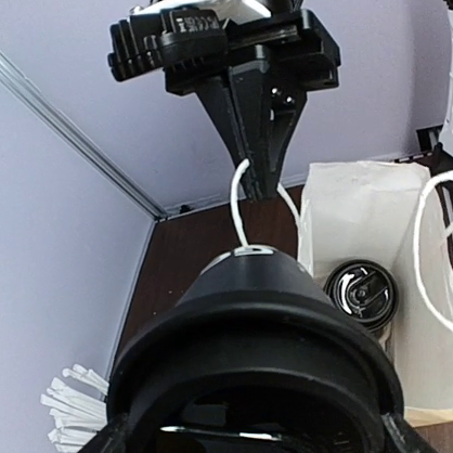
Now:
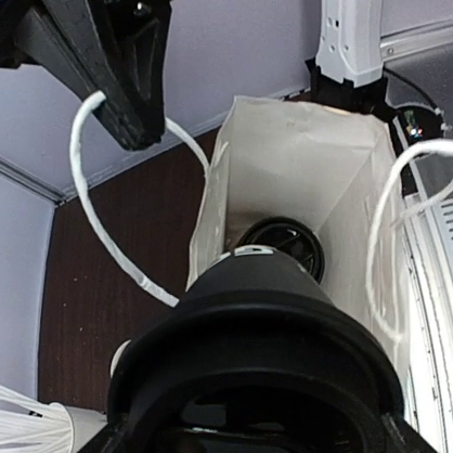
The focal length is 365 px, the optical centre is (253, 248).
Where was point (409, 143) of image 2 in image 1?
out of view
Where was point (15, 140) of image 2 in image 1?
[133, 152]
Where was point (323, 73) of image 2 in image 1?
[444, 149]
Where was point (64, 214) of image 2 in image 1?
[164, 230]
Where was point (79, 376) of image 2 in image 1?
hidden
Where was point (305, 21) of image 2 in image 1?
[422, 94]
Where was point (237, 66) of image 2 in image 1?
[357, 125]
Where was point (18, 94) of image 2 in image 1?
[149, 111]
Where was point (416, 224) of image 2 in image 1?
out of view
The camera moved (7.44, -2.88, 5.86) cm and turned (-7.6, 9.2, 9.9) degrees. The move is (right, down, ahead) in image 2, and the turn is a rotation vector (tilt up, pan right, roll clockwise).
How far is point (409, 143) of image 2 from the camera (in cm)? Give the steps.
Same point in image 1: out of view, so can't triangulate
Depth by eye ~ 46.9 cm
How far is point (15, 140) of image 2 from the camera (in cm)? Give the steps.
Same point in image 1: (133, 152)
Lens distortion: too large to triangulate
Depth by eye ~ 67.5 cm
